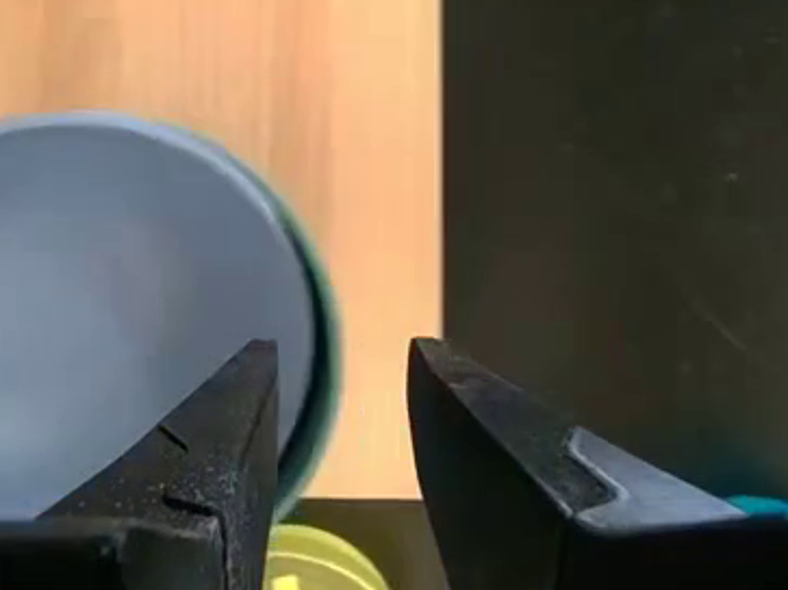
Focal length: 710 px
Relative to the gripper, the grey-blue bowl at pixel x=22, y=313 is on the left.
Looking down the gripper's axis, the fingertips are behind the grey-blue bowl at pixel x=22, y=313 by 3.6 inches.
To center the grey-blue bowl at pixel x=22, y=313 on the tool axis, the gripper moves 3.6 inches left and 1.3 inches down.
